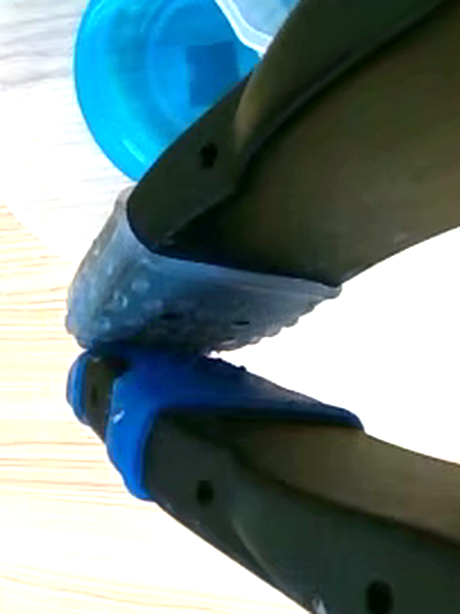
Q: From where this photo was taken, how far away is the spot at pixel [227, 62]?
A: 12.7 inches
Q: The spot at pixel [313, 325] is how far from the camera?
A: 14.0 inches
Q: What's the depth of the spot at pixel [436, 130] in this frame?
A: 3.3 inches
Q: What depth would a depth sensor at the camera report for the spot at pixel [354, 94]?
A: 3.0 inches
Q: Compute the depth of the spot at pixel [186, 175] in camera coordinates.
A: 3.8 inches
